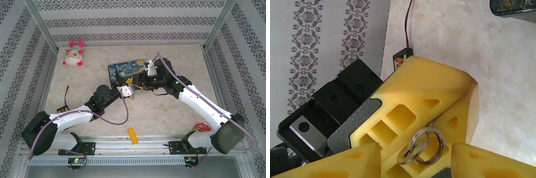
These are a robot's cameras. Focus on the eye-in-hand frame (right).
(1) How far must you still advance to be level with the key located at (403, 158)? Answer in a sentence.
Solution: The forward distance from the fingertips along the approach axis to the key located at (403, 158) is 0.8 cm.
(2) How far is the key located at (403, 158) laterally from where the fingertips are? Answer in a sentence.
Solution: The off-center distance of the key located at (403, 158) from the gripper centerline is 0.5 cm left.
(3) I'm the arm. In my wrist camera, how far is the key located at (403, 158) above or below where I'm pointing? Answer in a sentence.
Solution: From the hand camera's perspective, the key located at (403, 158) is offset from the gripper centerline by 1.1 cm down.
